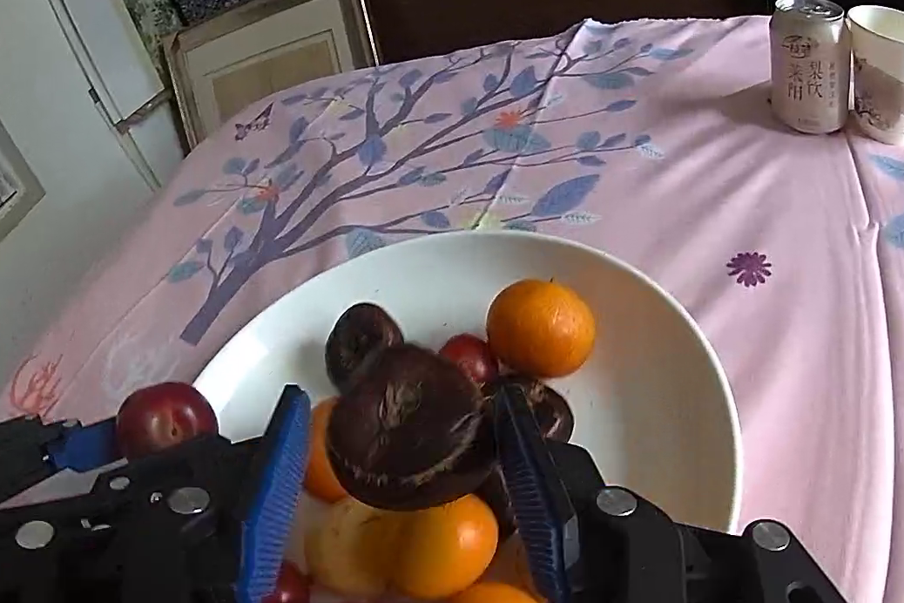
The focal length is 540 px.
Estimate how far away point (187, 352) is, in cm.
35.2
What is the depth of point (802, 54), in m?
0.270
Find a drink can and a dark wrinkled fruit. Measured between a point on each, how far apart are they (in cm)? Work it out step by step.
Drink can: at (810, 50), depth ≈ 26.4 cm
Dark wrinkled fruit: at (408, 439), depth ≈ 11.1 cm
Gap in the image plane ≈ 32.7 cm
Depth gap = 26.4 - 11.1 = 15.3 cm
Distance = √(gap in the image plane² + depth gap²) = √(32.7² + 15.3²) = 36.1 cm
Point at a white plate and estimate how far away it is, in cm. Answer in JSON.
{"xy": [651, 400], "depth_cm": 19.9}
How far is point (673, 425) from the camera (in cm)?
18.4
